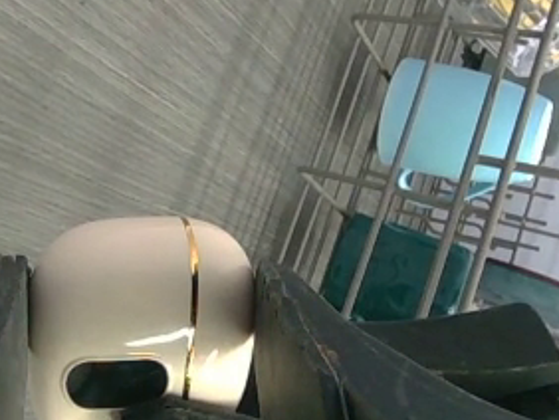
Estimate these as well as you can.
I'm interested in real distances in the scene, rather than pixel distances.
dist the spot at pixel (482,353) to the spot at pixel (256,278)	94 mm.
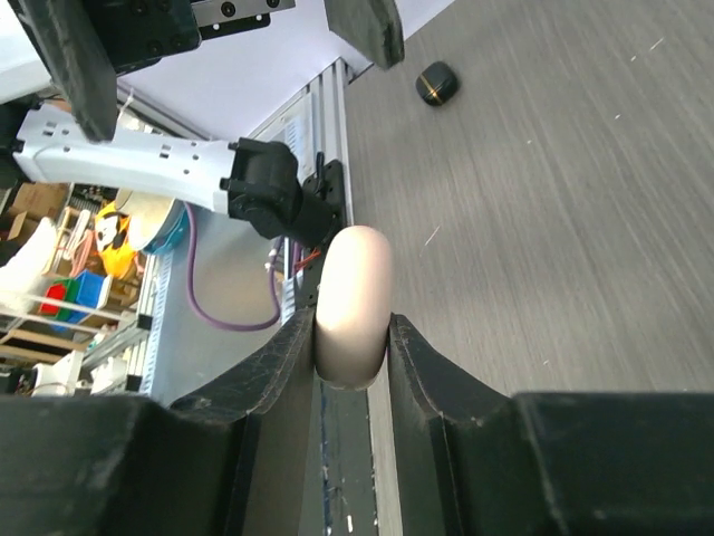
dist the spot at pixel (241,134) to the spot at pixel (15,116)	440 mm.
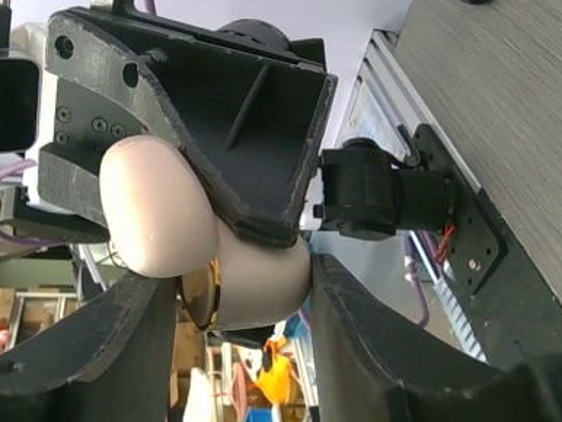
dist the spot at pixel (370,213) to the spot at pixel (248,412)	2758 mm.
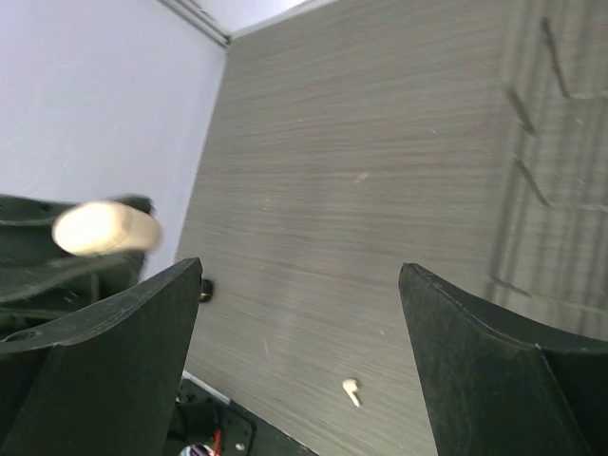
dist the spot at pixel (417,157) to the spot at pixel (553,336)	433 mm.
